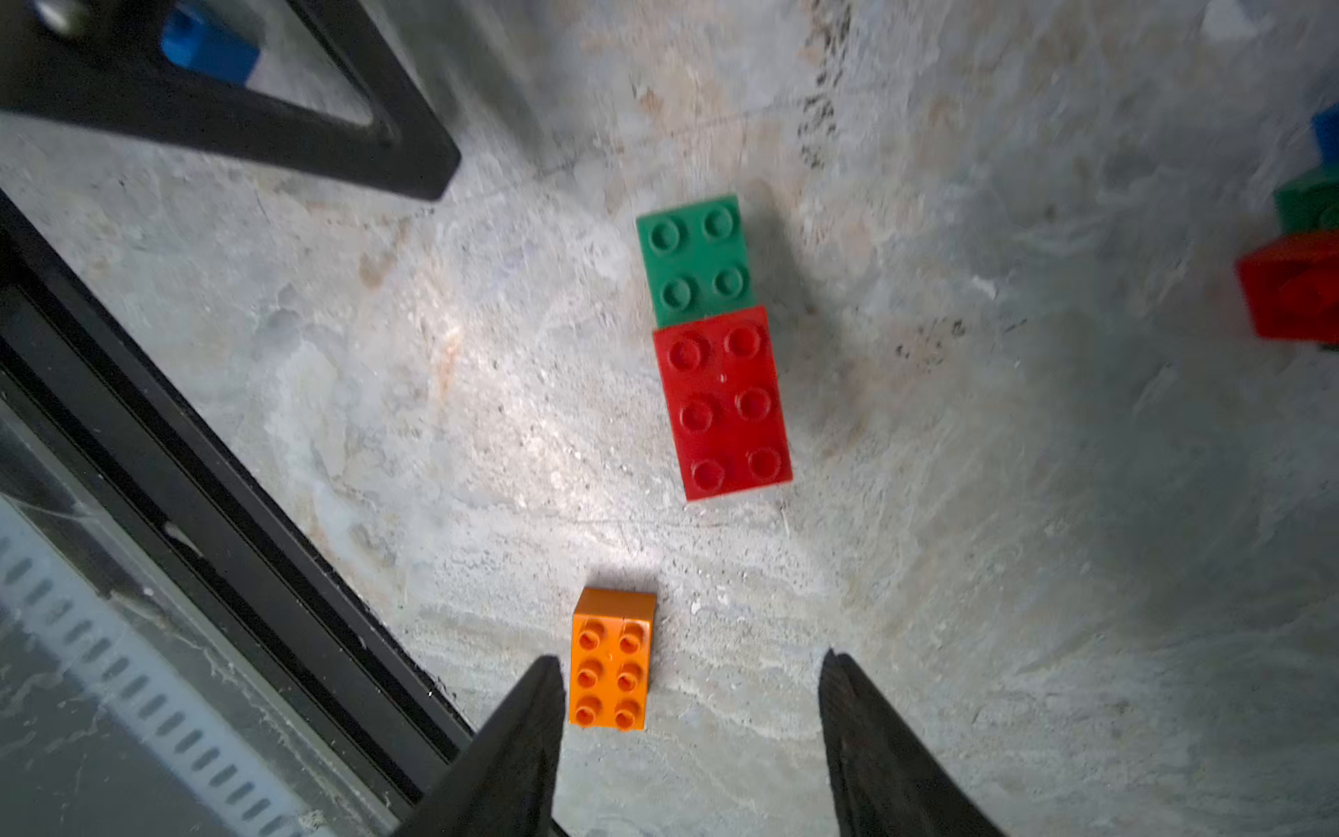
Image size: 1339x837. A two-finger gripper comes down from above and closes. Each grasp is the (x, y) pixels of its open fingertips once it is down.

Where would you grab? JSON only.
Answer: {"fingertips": [[639, 409], [797, 374]]}

